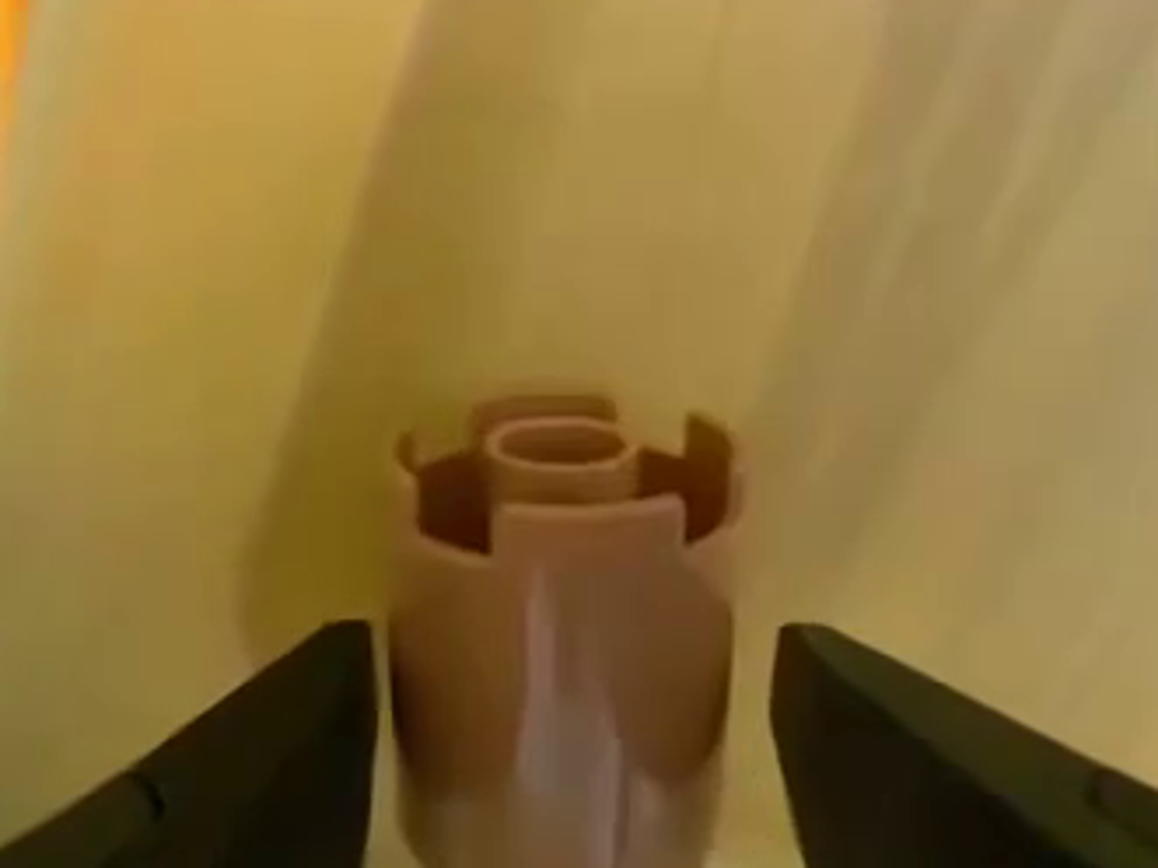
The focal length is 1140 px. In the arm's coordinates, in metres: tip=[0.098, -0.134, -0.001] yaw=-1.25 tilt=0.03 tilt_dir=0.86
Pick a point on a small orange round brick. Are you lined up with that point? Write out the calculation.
Small orange round brick: at (565, 666)
Going straight down, the gripper lands at: (587, 681)
Error right in the picture ≈ -0.003 m
Error up in the picture ≈ 0.009 m
Picture right, in the arm's axes = (cos(yaw), sin(yaw)) = (cos(-1.25), sin(-1.25)) = (0.315, -0.949)
Picture up, in the arm's axes = (-sin(yaw), cos(yaw)) = (0.949, 0.315)
Move = error right × picture right + error up × picture up = -0.003 × (0.315, -0.949) + 0.009 × (0.949, 0.315) = (0.008, 0.006) m
Goal = tip + move = (0.098, -0.134) + (0.008, 0.006) = (0.106, -0.128) m
Distance to move = √(0.008² + 0.006²) = 0.010 m
Lined up (within 0.02 m)? 0.010 < 0.02, so yes
